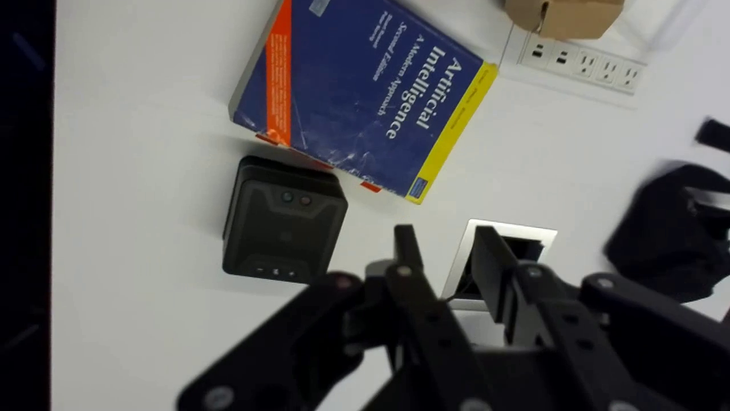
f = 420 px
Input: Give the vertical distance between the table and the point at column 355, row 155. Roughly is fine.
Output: 0.04 m.
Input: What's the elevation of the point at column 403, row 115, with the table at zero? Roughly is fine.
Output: 0.04 m.
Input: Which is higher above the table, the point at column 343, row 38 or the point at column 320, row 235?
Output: The point at column 320, row 235.
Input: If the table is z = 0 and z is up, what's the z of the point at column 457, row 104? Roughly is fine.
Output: 0.04 m.
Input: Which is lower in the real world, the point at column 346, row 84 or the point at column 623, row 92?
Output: The point at column 623, row 92.
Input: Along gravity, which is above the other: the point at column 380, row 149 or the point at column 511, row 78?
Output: The point at column 380, row 149.
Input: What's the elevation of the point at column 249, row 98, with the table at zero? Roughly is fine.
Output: 0.05 m.
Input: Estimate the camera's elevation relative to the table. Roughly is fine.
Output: 0.48 m.
